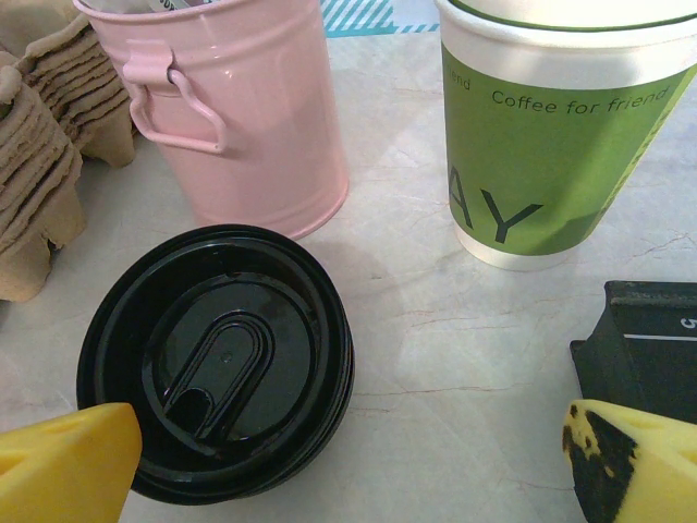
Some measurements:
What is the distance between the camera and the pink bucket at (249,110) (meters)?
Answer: Approximately 0.165 m.
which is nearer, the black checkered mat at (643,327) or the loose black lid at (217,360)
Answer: Closer: the black checkered mat
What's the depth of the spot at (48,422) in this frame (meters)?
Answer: The camera is 0.081 m from the spot at (48,422).
